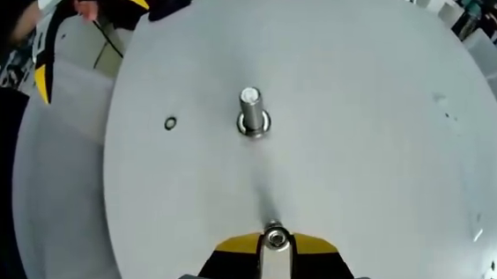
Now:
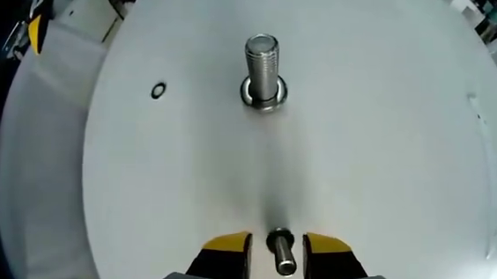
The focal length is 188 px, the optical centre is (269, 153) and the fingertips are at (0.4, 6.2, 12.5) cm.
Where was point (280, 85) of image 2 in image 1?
[265, 117]
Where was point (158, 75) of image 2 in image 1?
[166, 109]
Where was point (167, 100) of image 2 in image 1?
[177, 132]
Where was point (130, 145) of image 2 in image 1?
[149, 169]
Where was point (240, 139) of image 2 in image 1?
[238, 160]
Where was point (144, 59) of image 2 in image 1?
[151, 95]
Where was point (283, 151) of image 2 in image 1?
[271, 167]
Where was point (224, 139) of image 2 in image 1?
[226, 160]
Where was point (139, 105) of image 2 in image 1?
[153, 136]
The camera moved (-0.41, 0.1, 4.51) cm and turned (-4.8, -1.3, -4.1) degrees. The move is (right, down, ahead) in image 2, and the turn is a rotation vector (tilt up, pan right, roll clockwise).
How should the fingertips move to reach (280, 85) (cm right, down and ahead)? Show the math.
Match in image 1: (265, 117)
Lens distortion: too large to triangulate
Depth by eye ≈ 13.6 cm
Right of the camera ≈ 0.9 cm
Down from the camera ≈ -5.2 cm
From the fingertips = (right, down, depth) - fingertips = (0.9, -5.2, 13.6) - (0.4, 6.2, 12.5) = (0.5, -11.4, 1.1) cm
Between the fingers? no
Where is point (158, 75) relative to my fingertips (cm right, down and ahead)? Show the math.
Match in image 1: (166, 109)
Lens distortion: too large to triangulate
Depth by eye ≈ 16.1 cm
Right of the camera ≈ -11.7 cm
Down from the camera ≈ -8.3 cm
From the fingertips = (right, down, depth) - fingertips = (-11.7, -8.3, 16.1) - (0.4, 6.2, 12.5) = (-12.1, -14.5, 3.6) cm
Between the fingers? no
